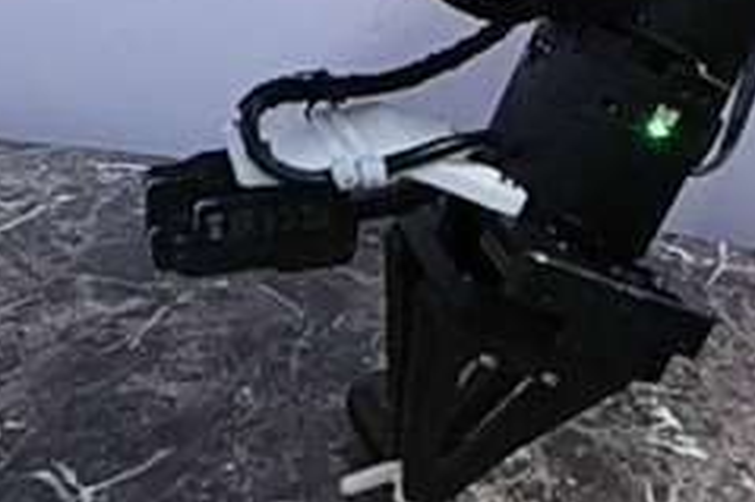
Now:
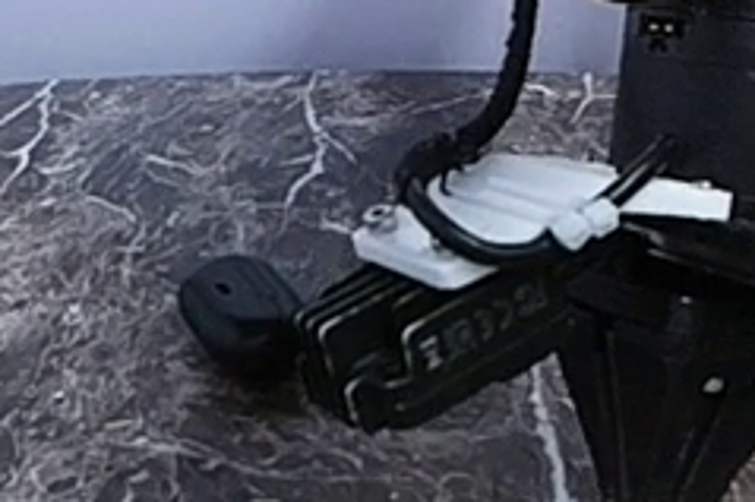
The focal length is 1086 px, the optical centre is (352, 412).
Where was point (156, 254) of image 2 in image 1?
[322, 352]
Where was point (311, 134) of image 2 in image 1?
hidden
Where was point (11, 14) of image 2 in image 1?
[193, 91]
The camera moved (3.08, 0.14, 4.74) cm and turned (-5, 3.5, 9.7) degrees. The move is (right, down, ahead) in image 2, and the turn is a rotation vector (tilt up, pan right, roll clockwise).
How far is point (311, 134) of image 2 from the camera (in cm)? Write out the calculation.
In image 1: hidden, so can't triangulate
Estimated depth ≈ 56.7 cm
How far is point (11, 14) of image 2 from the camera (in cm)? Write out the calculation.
In image 1: (193, 91)
Lens distortion: too large to triangulate
Estimated depth ≈ 72.6 cm
